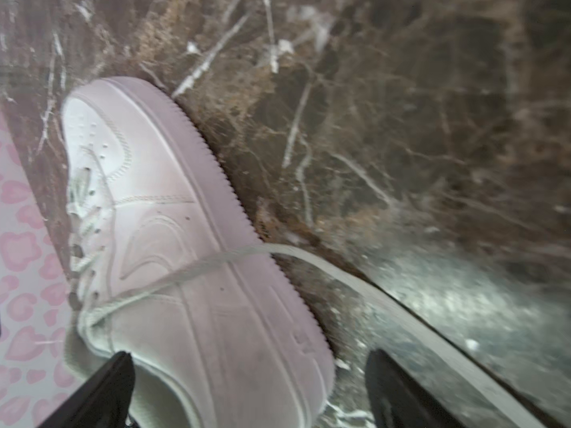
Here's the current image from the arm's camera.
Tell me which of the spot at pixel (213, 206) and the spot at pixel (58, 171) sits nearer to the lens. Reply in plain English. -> From the camera's viewpoint, the closer of the spot at pixel (213, 206) and the spot at pixel (58, 171) is the spot at pixel (213, 206).
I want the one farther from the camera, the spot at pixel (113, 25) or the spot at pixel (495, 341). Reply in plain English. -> In terms of distance to the camera, between the spot at pixel (113, 25) and the spot at pixel (495, 341) the larger belongs to the spot at pixel (113, 25).
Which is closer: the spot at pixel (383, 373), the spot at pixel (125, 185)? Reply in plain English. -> Of the spot at pixel (383, 373) and the spot at pixel (125, 185), the one in front from the camera's view is the spot at pixel (383, 373).
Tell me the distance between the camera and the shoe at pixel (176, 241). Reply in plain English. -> The camera is separated from the shoe at pixel (176, 241) by 14.0cm.
